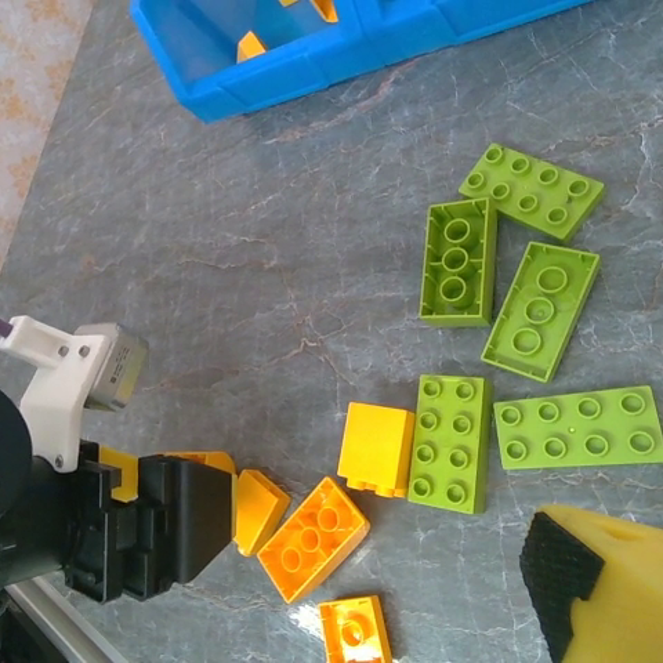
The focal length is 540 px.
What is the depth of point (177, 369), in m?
0.41
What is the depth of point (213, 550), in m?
0.28
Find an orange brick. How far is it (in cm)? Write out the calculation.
Pixel: (325, 540)
Opposite edges: (287, 519), (338, 566)
Span in the image = √((338 − 287)² + (566 − 519)²) = 69 px
True span ≈ 3.5 cm
Distance from the camera = focal length × true span ÷ span in the image = 540 × 3.5 ÷ 69 = 27.4 cm
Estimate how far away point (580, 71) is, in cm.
28.5
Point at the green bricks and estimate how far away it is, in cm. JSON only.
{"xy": [456, 261], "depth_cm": 28.7}
